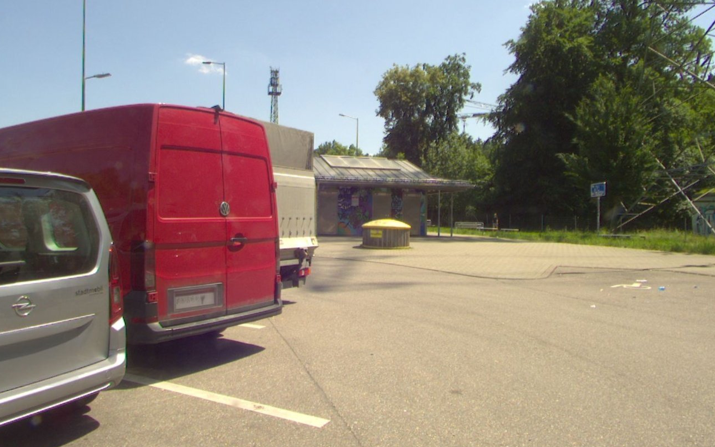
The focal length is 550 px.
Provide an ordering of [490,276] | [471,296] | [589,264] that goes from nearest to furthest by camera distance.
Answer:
[471,296], [490,276], [589,264]

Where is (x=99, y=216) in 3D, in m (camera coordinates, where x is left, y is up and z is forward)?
(1.88, 0.05, 3.85)

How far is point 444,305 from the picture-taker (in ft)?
30.6

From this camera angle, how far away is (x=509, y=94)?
56612 mm

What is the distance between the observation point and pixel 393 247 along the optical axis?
824 inches

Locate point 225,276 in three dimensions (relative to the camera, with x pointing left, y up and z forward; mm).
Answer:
(1329, -513, 5400)

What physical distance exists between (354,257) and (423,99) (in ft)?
164

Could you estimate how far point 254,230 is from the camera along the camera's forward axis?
5785 millimetres

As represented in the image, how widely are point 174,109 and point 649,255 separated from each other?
18873 millimetres

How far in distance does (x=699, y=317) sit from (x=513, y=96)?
47.9m

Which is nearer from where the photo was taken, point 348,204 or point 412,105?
point 348,204

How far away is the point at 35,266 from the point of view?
3.29 m

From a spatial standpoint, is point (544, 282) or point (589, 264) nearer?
point (544, 282)

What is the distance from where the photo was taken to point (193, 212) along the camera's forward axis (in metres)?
5.10

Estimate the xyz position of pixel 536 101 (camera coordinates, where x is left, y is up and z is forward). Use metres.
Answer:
(-16.15, 10.73, 50.82)

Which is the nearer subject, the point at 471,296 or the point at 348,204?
the point at 471,296

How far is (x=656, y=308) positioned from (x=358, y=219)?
2118 cm

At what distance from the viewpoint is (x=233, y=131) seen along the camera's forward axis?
561 cm

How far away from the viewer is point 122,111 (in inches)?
198

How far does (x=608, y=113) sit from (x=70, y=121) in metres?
33.5

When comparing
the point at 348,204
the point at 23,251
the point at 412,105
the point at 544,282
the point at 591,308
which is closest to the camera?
the point at 23,251

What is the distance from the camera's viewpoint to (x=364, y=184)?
2775cm

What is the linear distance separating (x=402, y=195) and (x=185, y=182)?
1015 inches
